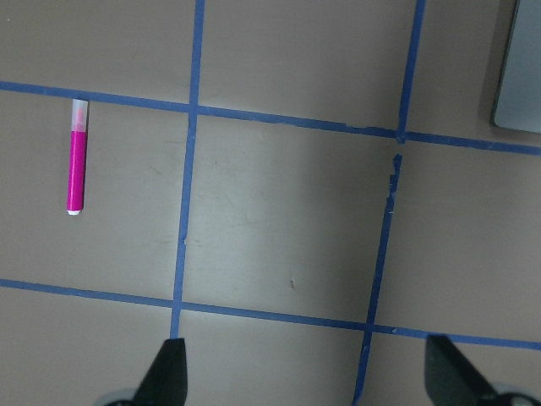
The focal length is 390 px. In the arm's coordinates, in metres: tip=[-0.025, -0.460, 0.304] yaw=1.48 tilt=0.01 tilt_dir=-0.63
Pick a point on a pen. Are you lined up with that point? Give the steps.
Pen: pixel (79, 110)
Going straight down, the gripper lands at: (286, 221)
Error right in the picture ~ -0.234 m
Error up in the picture ~ 0.134 m
Picture right, in the arm's axes = (cos(yaw), sin(yaw)) = (cos(1.48), sin(1.48)) = (0.091, 0.996)
Picture up, in the arm's axes = (-sin(yaw), cos(yaw)) = (-0.996, 0.091)
Move = error right * picture right + error up * picture up = -0.234 * (0.091, 0.996) + 0.134 * (-0.996, 0.091) = (-0.155, -0.221) m
New position = tip + move = (-0.025, -0.460) + (-0.155, -0.221) = (-0.180, -0.681) m
Distance to move = sqrt((-0.155)**2 + (-0.221)**2) = 0.270 m
Lined up (within 0.02 m)? 0.270 >= 0.02, so no
